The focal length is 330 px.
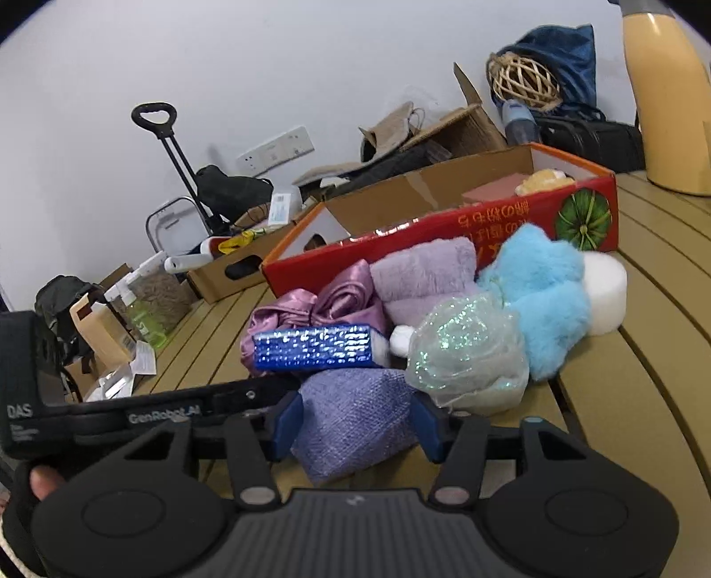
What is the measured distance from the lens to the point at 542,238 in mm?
169

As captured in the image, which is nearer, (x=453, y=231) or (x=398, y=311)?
(x=398, y=311)

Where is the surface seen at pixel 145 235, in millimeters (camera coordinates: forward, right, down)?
(1112, -856, -348)

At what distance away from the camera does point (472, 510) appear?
53 millimetres

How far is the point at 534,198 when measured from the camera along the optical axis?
21.2 centimetres

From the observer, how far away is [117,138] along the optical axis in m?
0.881

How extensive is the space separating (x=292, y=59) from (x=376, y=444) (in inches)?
41.67

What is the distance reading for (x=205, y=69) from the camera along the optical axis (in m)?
0.761

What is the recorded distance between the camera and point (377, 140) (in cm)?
62.9

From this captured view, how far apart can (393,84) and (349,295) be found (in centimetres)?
87.3

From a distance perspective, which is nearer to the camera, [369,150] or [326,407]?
[326,407]

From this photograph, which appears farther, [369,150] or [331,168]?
[369,150]

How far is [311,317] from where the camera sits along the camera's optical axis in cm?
24.4

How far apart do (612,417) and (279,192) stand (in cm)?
48.5

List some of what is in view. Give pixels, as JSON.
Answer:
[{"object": "red box", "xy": [445, 231]}]

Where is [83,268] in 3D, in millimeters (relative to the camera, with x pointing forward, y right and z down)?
(1199, -1345, -261)

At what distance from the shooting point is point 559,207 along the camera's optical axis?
21.1 cm

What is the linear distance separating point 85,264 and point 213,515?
1.753 meters
